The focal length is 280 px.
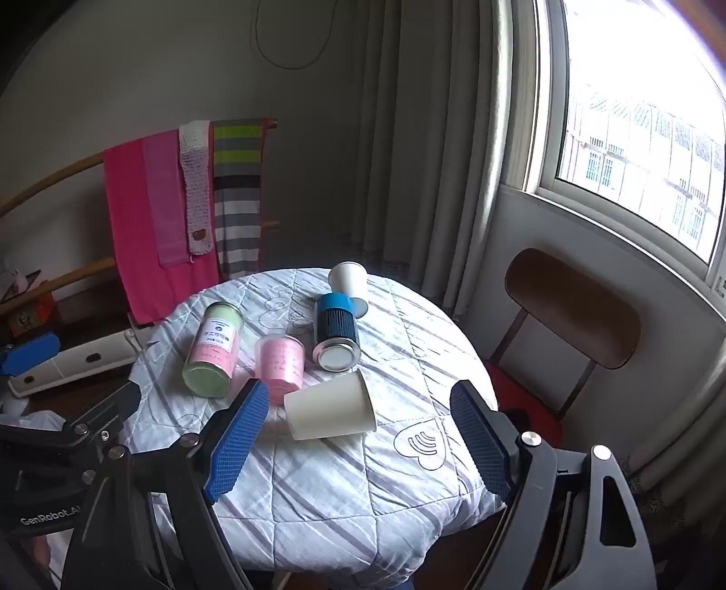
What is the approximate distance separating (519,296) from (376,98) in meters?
1.04

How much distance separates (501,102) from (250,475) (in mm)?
1014

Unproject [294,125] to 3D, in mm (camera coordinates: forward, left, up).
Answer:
(1253, 345, 1004)

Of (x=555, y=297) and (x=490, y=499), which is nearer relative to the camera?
(x=490, y=499)

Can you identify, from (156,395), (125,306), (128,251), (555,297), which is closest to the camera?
(156,395)

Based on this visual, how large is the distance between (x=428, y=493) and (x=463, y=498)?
50mm

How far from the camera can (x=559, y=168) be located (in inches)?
27.47

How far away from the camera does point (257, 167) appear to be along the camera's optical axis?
1.03m

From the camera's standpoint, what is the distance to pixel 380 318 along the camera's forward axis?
50.0cm

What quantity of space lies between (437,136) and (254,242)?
0.88m

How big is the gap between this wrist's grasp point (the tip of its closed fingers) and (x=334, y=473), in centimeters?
19.0

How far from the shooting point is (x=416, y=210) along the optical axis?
1098 mm

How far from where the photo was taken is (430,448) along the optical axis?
291 mm

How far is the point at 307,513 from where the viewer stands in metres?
0.22

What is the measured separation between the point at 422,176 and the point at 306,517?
1130 millimetres

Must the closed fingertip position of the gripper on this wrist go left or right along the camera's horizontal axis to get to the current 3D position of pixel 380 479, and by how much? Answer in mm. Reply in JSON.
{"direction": "right", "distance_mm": 23}

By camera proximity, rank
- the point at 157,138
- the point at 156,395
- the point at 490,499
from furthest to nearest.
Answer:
the point at 157,138 > the point at 156,395 > the point at 490,499

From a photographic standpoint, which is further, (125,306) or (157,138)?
(125,306)

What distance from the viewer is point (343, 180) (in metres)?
1.54

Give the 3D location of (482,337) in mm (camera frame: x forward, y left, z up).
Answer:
(983, -471, -100)

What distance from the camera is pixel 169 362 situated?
365 millimetres

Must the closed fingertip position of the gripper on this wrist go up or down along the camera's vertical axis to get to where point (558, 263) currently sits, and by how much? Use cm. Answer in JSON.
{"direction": "up", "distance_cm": 17.1}

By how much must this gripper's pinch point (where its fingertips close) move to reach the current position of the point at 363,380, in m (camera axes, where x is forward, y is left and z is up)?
(0.155, -0.005, -0.035)

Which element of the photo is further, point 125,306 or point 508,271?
point 125,306

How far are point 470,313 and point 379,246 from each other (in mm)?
576

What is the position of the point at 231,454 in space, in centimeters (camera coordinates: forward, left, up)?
(7.9, 4.3, -4.8)

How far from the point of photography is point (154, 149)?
2.483 feet
